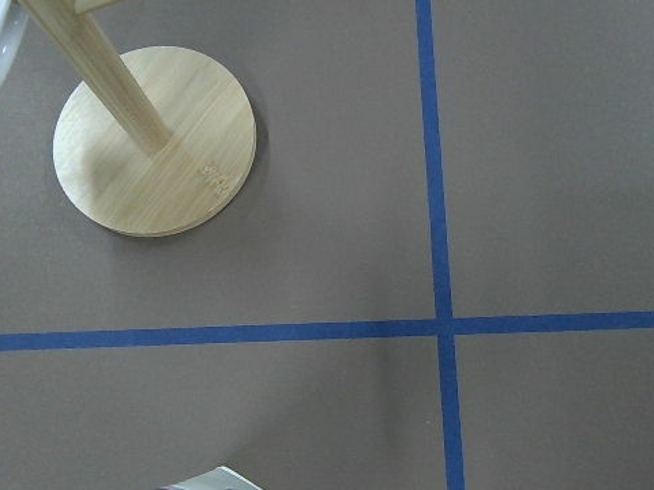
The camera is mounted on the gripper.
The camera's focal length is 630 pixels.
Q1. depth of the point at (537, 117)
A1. 16.0 inches, roughly.

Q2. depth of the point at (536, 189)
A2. 15.5 inches, roughly.

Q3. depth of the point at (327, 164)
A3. 16.1 inches, roughly.

